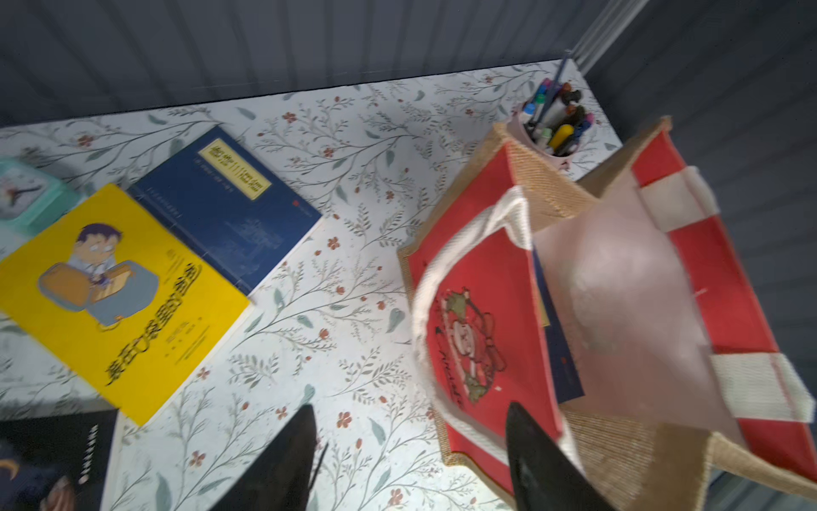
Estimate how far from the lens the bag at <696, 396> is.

Roughly 20.9 centimetres

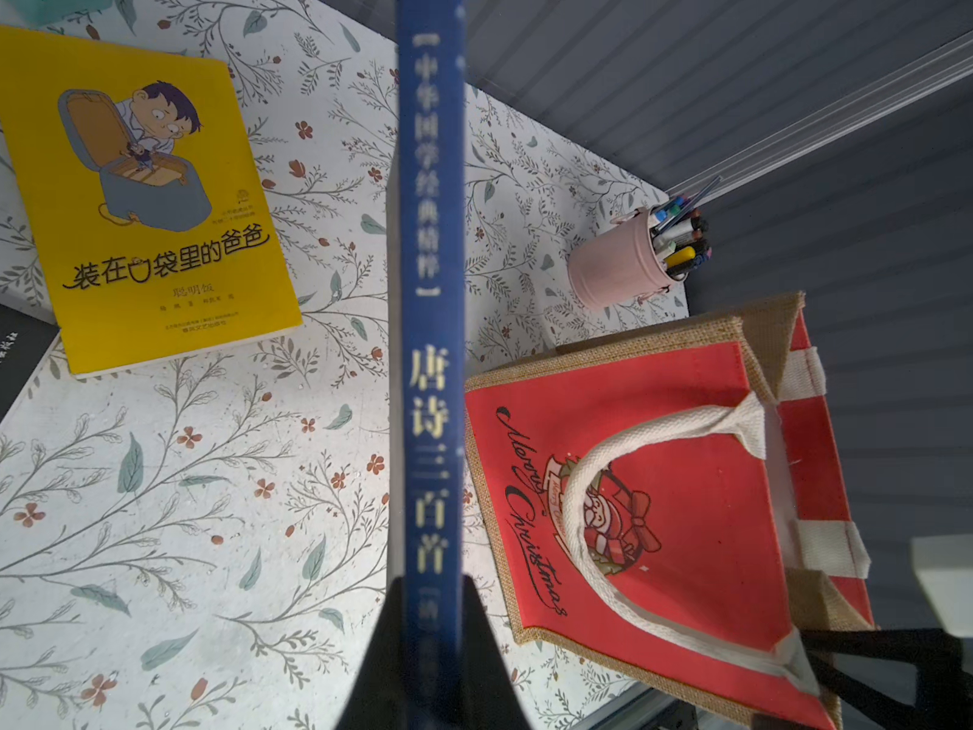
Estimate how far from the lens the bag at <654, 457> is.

Roughly 27.1 centimetres

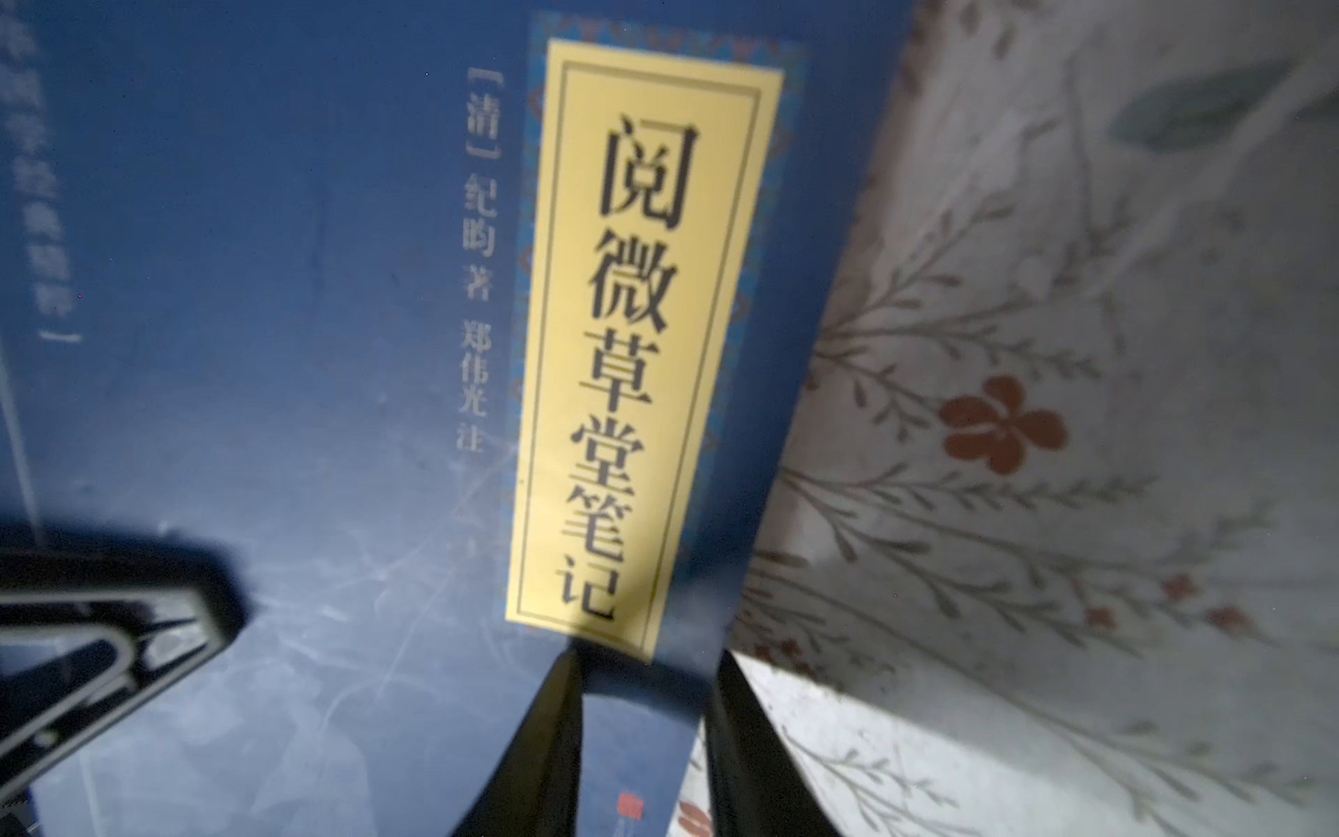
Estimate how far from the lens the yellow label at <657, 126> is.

Roughly 5.7 centimetres

